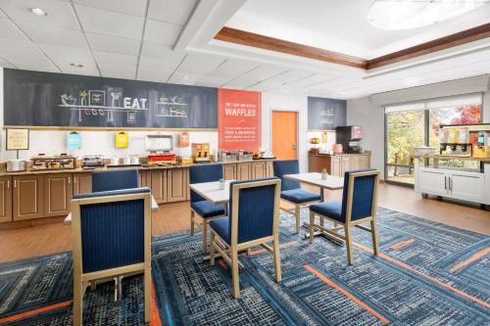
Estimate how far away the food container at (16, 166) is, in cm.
406.8
